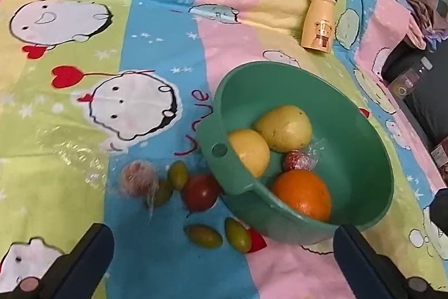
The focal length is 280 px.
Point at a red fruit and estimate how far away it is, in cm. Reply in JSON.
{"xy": [200, 192], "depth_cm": 22.8}
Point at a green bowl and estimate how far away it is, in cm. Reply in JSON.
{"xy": [377, 146], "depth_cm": 29.0}
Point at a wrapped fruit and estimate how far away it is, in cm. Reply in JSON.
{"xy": [135, 177], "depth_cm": 20.9}
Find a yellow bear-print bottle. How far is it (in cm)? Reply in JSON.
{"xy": [319, 19], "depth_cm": 50.9}
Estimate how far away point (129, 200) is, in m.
0.22
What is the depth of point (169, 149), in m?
0.27
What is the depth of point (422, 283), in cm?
6.2
